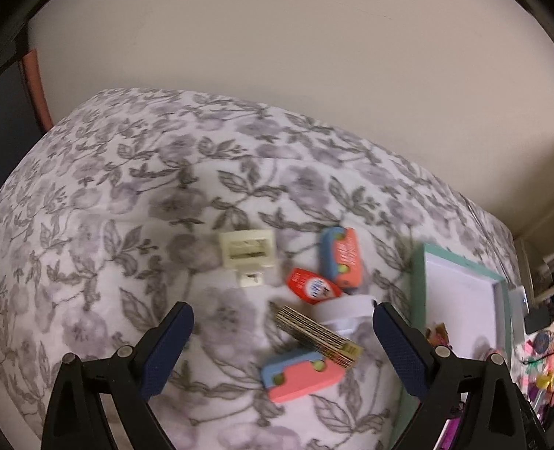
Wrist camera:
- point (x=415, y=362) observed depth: 6.1 centimeters
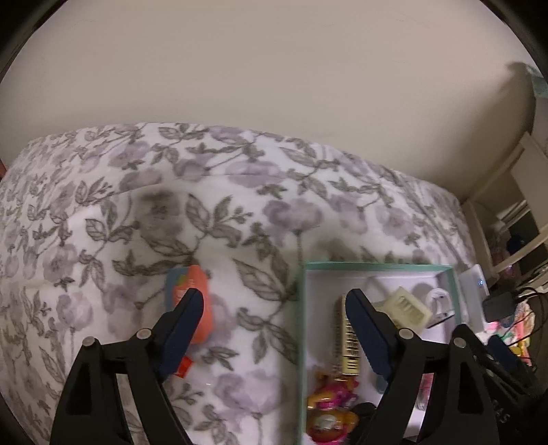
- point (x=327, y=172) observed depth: 28.9 centimeters
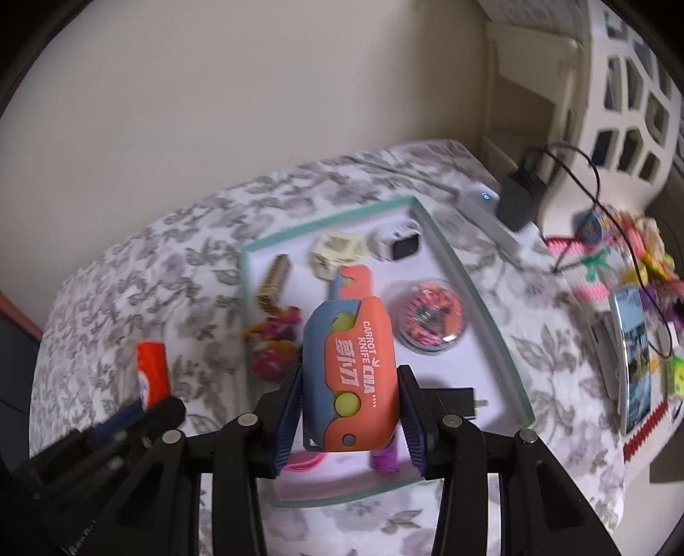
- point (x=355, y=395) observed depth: 9.9 centimeters
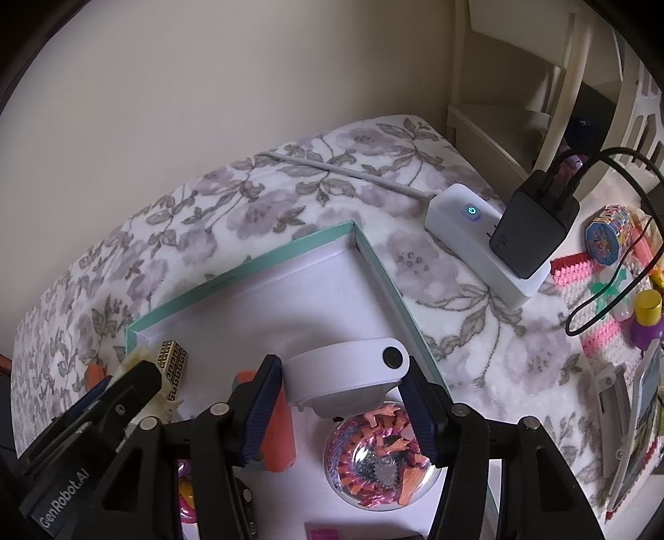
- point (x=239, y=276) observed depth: 19.1 centimeters
